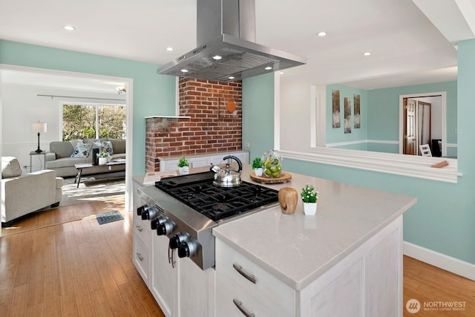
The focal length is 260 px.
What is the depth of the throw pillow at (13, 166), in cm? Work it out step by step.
Edge pixels: (11, 156), (11, 177)
Physical size ~ 27.8 cm
Size in pixels = 177 - 156 = 21 px
Distance = focal length * physical size / size in pixels = 260 * 27.8 / 21 = 344.2 cm
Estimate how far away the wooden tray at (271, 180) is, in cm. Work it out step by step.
Edge pixels: (250, 178), (291, 177)
Physical size ~ 32.1 cm
Size in pixels = sqrt((291 - 250)**2 + (178 - 177)**2) = 41 px
Distance = focal length * physical size / size in pixels = 260 * 32.1 / 41 = 203.6 cm
